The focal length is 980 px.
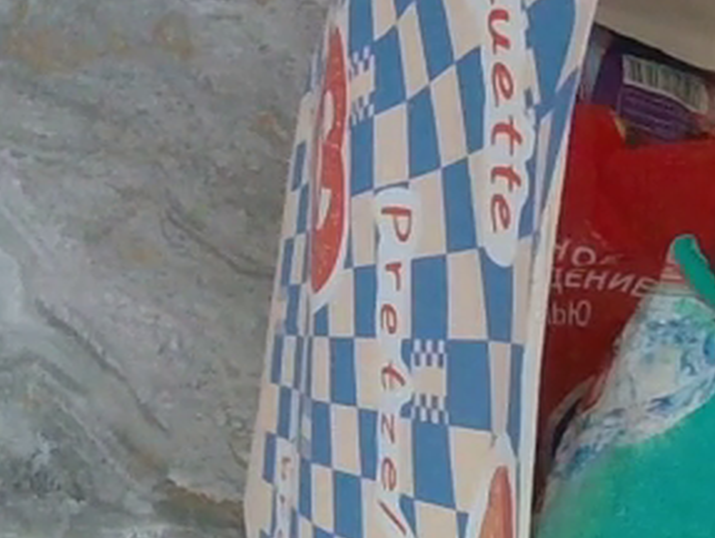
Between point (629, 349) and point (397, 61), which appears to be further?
point (629, 349)

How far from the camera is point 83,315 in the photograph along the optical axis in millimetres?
328

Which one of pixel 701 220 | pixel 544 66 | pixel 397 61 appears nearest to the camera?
pixel 544 66

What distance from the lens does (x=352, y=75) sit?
0.144m

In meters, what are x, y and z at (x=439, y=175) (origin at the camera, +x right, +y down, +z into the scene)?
(0.010, -0.011, 0.113)

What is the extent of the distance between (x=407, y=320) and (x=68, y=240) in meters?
0.227

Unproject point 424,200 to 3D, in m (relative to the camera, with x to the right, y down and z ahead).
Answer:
(0.008, -0.008, 0.118)

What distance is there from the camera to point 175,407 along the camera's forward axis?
333 millimetres

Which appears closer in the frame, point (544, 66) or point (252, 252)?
point (544, 66)

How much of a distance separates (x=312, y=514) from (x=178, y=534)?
17.1 centimetres

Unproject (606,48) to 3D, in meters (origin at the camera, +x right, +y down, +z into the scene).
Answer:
(0.090, -0.080, 0.347)

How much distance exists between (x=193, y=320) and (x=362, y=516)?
0.200 metres

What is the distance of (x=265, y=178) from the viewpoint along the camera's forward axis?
34.4cm

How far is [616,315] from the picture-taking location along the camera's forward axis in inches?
9.44

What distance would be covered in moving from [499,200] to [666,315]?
0.369ft

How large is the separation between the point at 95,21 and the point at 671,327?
22.4 cm

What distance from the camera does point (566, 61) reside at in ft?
0.270

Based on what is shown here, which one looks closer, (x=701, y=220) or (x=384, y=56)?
(x=384, y=56)

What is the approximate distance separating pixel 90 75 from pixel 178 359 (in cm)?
9.6

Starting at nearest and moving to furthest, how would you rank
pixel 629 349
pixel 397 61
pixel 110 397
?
pixel 397 61, pixel 629 349, pixel 110 397

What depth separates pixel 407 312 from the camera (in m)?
0.124

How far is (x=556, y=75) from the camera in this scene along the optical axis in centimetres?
8.4

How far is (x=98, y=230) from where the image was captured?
13.02 inches
